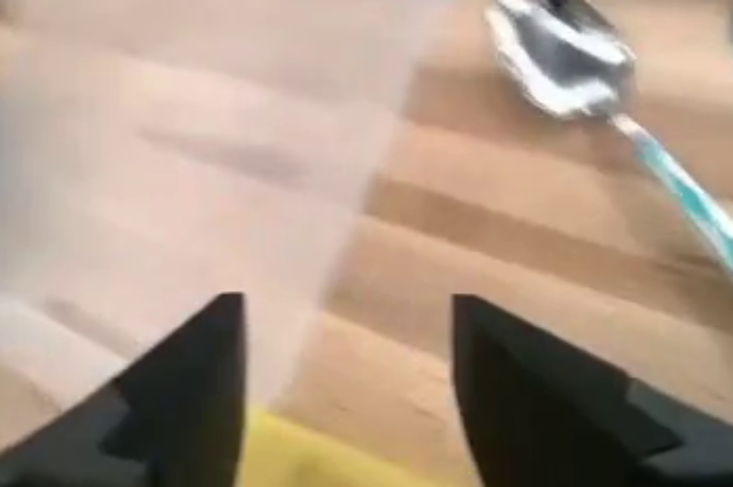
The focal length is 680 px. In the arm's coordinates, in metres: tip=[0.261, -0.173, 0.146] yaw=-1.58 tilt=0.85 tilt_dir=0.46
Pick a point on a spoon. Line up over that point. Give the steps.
Spoon: at (566, 55)
Spot straight below the gripper: (527, 399)
Gap right in the picture ≈ 0.032 m
Gap up in the picture ≈ 0.124 m
Picture right, in the arm's axes = (cos(yaw), sin(yaw)) = (cos(-1.58), sin(-1.58)) = (-0.009, -1.000)
Picture up, in the arm's axes = (-sin(yaw), cos(yaw)) = (1.000, -0.009)
Move = gap right * picture right + gap up * picture up = 0.032 * (-0.009, -1.000) + 0.124 * (1.000, -0.009) = (0.124, -0.033) m
Target = tip + move = (0.261, -0.173) + (0.124, -0.033) = (0.385, -0.206) m
Distance to move = sqrt(0.124^2 + (-0.033)^2) = 0.128 m
Lined up before moving (within 0.02 m)? 0.128 >= 0.02, so no
